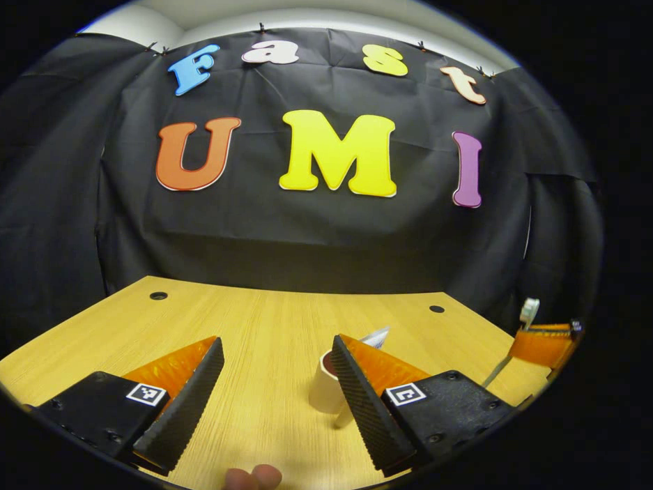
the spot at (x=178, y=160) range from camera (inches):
20.4
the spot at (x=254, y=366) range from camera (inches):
11.4
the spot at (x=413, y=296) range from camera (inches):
26.0
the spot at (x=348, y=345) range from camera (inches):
5.1
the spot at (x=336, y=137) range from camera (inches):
22.7
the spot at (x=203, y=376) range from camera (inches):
3.3
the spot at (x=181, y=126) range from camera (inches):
19.9
